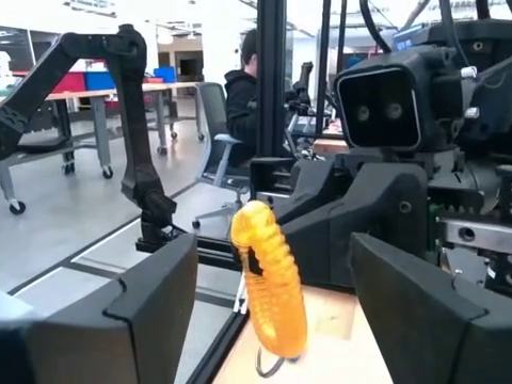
longest side of the coil at [268, 280] (centimeters)	5.8
the coil at [268, 280] distance to camera (centimeters)	12.4
